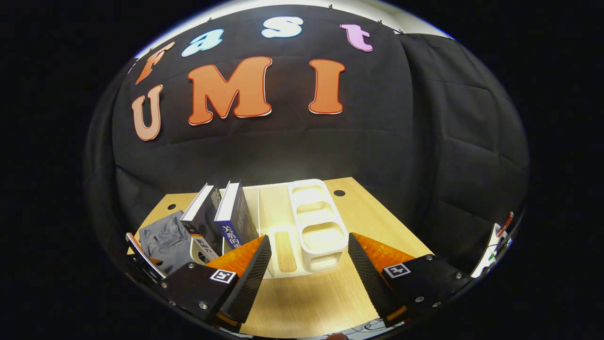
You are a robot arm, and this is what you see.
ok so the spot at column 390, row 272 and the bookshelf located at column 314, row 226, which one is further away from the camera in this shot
bookshelf located at column 314, row 226

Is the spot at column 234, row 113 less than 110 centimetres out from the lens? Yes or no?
Yes.

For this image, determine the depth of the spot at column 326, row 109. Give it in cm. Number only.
56.5

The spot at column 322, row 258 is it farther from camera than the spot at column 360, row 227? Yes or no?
No.

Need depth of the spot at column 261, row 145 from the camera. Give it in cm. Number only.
59.5

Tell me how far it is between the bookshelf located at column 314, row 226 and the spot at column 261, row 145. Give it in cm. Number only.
43.7

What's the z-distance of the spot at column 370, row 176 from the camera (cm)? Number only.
79.6

